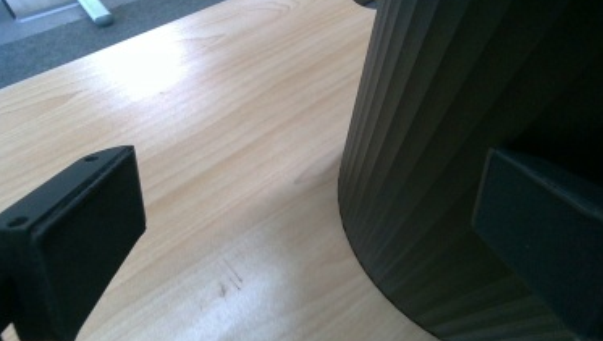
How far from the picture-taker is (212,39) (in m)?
0.320

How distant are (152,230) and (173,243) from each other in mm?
16

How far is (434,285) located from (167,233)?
0.504 feet

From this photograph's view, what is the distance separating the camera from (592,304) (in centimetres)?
6.3

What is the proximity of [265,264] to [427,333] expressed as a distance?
0.325 ft

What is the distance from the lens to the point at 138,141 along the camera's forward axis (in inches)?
9.79

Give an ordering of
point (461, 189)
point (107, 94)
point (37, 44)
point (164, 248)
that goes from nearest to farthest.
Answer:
point (461, 189) < point (164, 248) < point (107, 94) < point (37, 44)

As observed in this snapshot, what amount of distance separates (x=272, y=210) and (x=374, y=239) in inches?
2.81

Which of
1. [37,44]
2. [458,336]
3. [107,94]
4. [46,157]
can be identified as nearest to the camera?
[458,336]

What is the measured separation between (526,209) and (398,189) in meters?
0.076

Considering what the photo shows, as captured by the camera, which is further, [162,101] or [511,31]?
[162,101]

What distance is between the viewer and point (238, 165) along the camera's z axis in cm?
24.6

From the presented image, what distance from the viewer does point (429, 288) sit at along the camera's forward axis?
172 mm

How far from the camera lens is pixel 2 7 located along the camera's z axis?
1159mm

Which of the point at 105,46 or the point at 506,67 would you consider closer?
the point at 506,67

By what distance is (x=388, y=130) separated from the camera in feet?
0.469

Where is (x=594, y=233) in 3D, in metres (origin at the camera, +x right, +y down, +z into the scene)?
(0.051, 0.011, 0.063)

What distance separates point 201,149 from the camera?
250mm

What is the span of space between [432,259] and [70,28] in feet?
4.898

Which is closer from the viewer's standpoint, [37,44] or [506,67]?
[506,67]

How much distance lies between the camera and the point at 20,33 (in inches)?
46.22

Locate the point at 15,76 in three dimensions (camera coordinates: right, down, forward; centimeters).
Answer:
(-91.2, -29.9, 106.7)

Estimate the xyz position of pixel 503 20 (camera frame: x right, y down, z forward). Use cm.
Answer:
(4.6, -3.4, 8.1)
